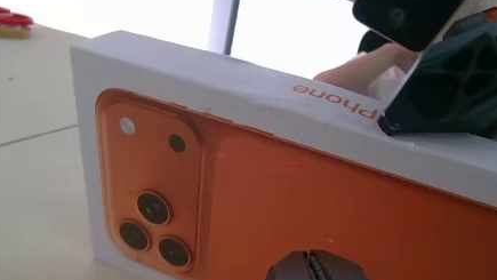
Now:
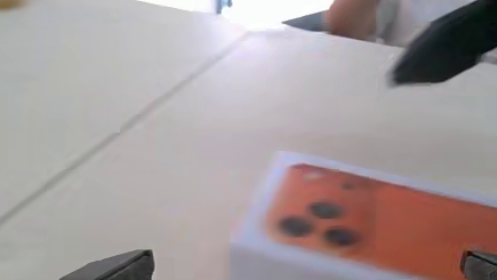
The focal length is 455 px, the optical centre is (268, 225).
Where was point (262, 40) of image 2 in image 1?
hidden
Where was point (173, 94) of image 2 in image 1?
hidden
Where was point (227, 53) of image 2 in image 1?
hidden
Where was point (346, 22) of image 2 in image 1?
hidden
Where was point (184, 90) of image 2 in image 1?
hidden
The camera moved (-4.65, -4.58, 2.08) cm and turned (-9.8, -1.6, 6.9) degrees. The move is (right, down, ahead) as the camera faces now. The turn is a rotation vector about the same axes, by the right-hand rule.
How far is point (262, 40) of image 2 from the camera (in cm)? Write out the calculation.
Match in image 1: hidden, so can't triangulate
Depth by eye ≈ 59.7 cm
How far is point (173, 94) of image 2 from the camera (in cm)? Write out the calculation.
Match in image 1: hidden, so can't triangulate
Depth by eye ≈ 40.0 cm
